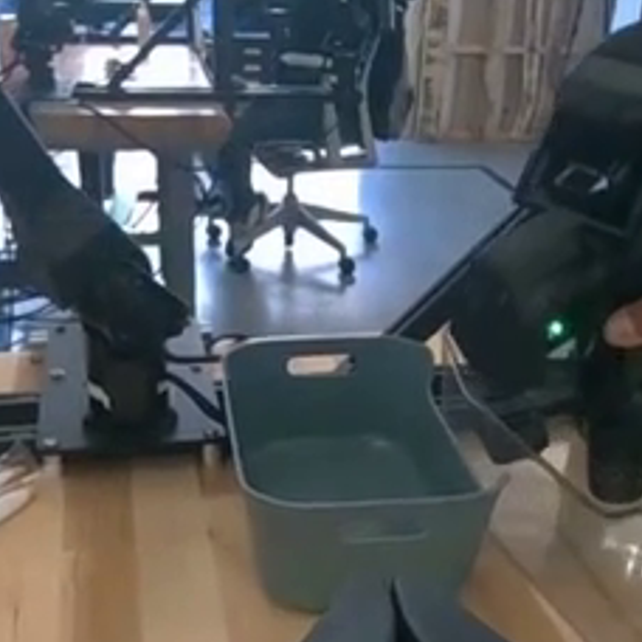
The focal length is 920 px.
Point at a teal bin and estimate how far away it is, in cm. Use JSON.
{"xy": [378, 451], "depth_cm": 63.7}
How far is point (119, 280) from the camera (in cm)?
57.8
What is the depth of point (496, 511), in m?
0.597
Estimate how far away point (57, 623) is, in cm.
48.9
